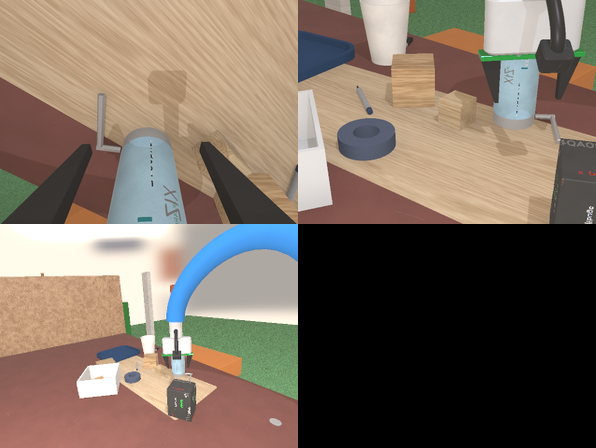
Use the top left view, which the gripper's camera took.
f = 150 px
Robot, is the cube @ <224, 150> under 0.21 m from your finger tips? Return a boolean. true
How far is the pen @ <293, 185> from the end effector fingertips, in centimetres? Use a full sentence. From the fingertips, the distance to the pen @ <293, 185> comes to 23.9 cm.
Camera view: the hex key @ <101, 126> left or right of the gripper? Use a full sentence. In this image, the hex key @ <101, 126> sits on the gripper's left.
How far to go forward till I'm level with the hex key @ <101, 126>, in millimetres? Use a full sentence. Only counting the approach direction, the hex key @ <101, 126> is forward of the fingertip plane by 50 mm.
